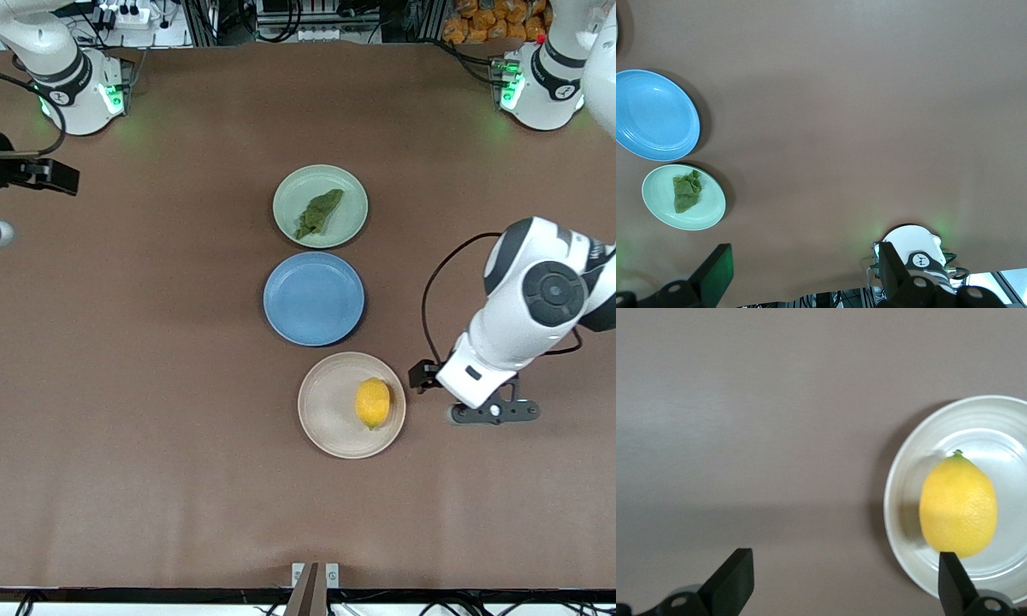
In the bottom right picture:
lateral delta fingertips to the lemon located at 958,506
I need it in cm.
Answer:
From here, 8.2 centimetres right.
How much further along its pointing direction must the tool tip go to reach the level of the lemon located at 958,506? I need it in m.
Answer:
About 0.082 metres.
